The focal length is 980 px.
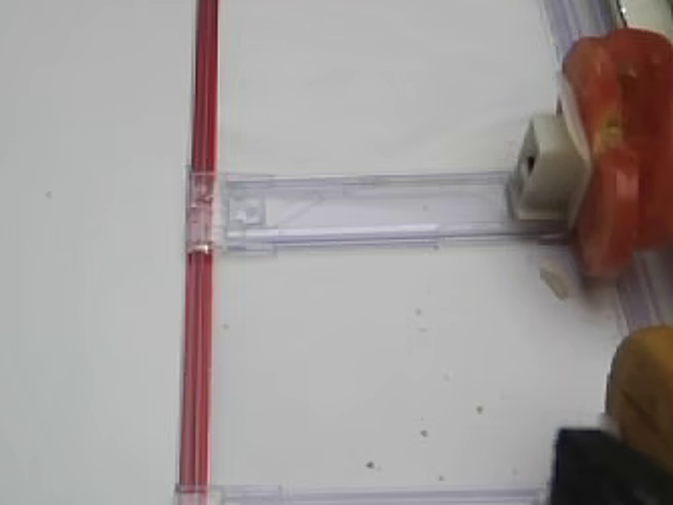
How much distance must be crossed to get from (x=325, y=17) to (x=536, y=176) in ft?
0.49

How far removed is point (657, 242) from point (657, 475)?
10.56 inches

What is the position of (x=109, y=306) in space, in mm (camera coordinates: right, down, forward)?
(-89, 21, 381)

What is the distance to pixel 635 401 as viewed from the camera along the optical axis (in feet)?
0.96

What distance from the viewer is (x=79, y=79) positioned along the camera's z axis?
45.0cm

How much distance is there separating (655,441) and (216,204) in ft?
0.67

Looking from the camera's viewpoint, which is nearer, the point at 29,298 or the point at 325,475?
the point at 325,475

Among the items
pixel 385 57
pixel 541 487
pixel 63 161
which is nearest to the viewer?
pixel 541 487

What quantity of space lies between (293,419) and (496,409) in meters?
0.07

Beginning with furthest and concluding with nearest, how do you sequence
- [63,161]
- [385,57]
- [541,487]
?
[385,57] > [63,161] > [541,487]

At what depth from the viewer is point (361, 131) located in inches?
17.10

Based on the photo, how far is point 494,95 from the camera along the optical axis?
447 mm

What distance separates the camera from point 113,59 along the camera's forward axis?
0.46 meters

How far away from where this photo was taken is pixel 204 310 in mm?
381

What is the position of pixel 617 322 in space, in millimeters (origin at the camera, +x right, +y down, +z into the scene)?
(105, 27, 382)

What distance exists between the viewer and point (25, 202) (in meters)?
0.41

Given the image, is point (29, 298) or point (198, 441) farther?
point (29, 298)

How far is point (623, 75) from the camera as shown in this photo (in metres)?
0.38

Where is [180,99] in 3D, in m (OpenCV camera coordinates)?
(-0.071, -0.069, 0.444)

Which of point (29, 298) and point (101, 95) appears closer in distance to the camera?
point (29, 298)

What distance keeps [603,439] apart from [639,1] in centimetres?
40.5

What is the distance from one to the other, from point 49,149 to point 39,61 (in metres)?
0.06

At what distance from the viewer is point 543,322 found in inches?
15.00
